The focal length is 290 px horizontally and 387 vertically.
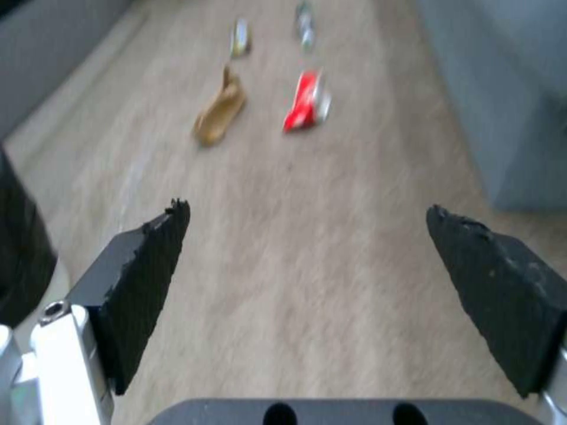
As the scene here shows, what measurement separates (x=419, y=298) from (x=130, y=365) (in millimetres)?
427

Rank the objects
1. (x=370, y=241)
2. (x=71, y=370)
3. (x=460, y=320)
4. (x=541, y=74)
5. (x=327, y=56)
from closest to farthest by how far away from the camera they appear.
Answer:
(x=71, y=370), (x=541, y=74), (x=460, y=320), (x=370, y=241), (x=327, y=56)

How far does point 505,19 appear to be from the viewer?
1.272 ft

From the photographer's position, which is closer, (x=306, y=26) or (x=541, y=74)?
(x=541, y=74)

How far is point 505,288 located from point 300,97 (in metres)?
0.655

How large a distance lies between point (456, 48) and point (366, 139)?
8.74 inches

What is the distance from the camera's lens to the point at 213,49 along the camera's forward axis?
998mm

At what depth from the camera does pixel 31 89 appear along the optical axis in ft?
3.056

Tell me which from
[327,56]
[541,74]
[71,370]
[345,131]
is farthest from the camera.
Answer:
[327,56]

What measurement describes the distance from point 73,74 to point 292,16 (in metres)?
0.828

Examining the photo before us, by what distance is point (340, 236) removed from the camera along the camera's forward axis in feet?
1.652

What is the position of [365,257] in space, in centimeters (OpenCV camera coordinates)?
(13.4, 5.4, 47.4)

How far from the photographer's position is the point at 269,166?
24.79 inches

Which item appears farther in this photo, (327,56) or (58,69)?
(58,69)

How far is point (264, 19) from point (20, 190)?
886mm

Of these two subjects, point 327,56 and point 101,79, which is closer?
point 327,56

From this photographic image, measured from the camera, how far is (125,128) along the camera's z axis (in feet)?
2.633

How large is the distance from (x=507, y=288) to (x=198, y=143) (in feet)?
2.314

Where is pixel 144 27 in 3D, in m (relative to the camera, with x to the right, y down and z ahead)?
(-0.594, -0.598, 1.218)

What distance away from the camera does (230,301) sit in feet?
1.535

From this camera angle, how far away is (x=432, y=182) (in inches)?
21.14

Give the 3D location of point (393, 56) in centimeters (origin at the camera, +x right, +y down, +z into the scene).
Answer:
(30.2, -32.8, 79.5)

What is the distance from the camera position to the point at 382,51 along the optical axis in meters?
0.822
